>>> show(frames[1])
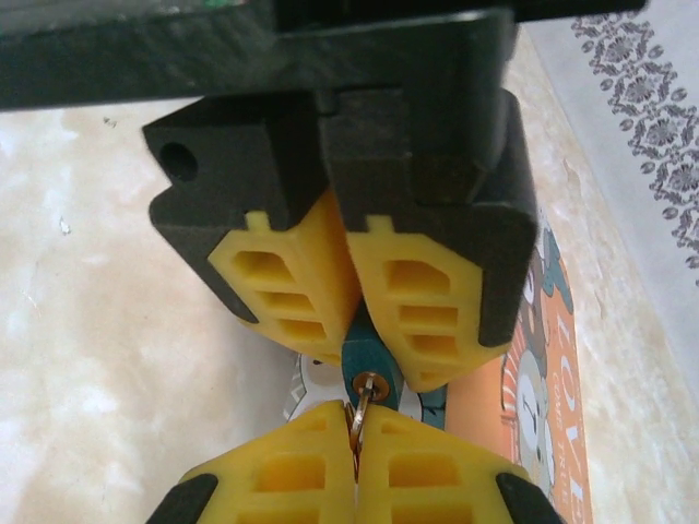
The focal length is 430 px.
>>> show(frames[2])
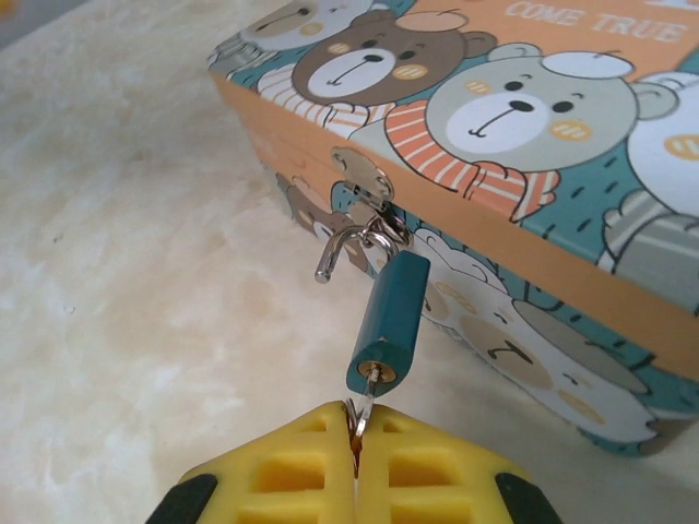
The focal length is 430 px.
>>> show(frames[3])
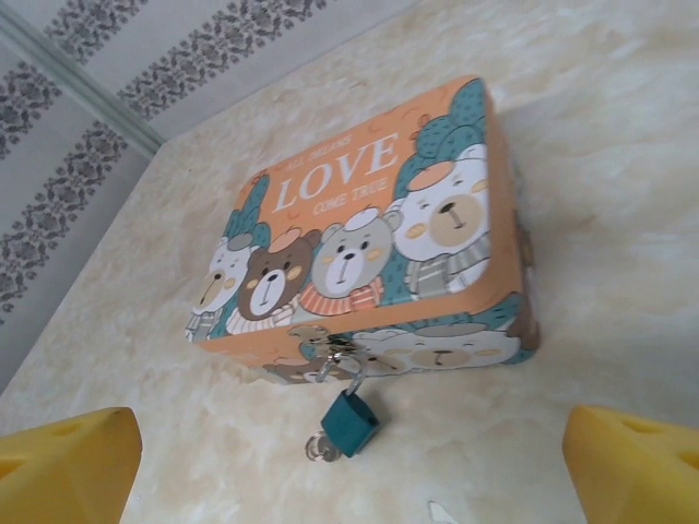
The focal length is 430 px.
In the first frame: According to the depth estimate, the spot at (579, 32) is 55.4 cm from the camera.
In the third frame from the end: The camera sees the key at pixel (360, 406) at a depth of 8.5 cm.
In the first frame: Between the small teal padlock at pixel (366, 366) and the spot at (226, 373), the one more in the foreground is the small teal padlock at pixel (366, 366).
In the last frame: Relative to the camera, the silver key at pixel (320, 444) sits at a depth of 23.3 cm.
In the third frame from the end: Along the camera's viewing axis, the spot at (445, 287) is 6.8 cm out.
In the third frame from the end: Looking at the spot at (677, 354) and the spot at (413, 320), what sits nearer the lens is the spot at (413, 320).
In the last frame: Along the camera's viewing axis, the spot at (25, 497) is 6.2 cm out.
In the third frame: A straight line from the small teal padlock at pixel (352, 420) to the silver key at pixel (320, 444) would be 3.6 cm long.
